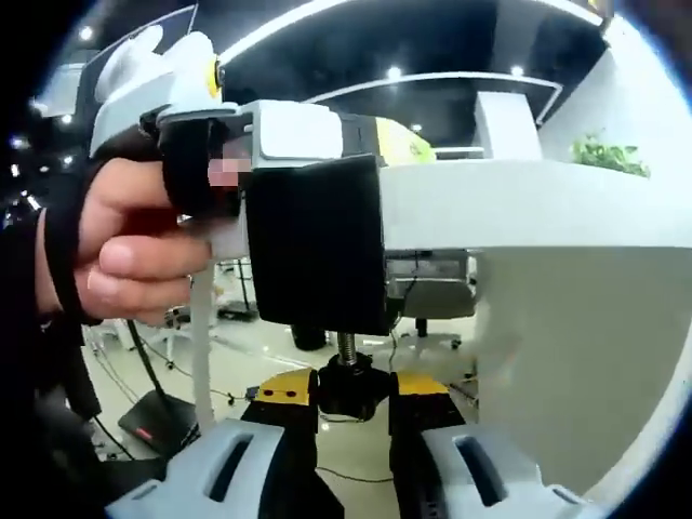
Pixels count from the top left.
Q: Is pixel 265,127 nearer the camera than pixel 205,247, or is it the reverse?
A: pixel 265,127
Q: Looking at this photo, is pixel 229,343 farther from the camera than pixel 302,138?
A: yes
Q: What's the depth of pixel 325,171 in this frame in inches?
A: approximately 2.6 in
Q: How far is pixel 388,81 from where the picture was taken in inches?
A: approximately 91.9 in
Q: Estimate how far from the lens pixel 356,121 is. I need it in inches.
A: approximately 3.3 in
